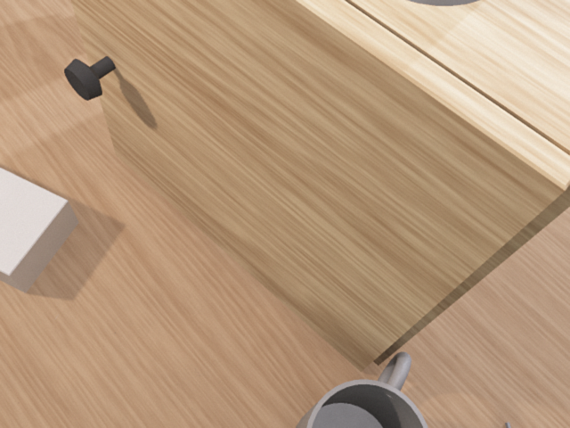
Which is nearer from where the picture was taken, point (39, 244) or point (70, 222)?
point (39, 244)

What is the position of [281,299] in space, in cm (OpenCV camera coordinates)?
(-0.3, 7.0, 44.8)

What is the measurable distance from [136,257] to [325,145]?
0.846ft

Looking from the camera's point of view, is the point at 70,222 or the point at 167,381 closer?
the point at 167,381

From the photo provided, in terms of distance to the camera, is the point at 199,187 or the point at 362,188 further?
the point at 199,187

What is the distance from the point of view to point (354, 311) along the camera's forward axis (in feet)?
1.190

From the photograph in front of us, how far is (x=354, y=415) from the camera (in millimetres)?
416

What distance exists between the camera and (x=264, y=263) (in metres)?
0.420

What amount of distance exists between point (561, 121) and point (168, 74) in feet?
0.705

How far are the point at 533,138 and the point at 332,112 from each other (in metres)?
0.083

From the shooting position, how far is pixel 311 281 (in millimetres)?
380

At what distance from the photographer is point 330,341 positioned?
43.4 cm

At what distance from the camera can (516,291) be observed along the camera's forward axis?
48.5 centimetres

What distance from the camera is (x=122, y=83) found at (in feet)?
1.237

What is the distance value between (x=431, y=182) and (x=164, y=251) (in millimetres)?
295

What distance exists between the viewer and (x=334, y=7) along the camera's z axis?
206 mm

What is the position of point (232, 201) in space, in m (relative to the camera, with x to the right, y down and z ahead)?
(-0.037, -0.009, 0.382)
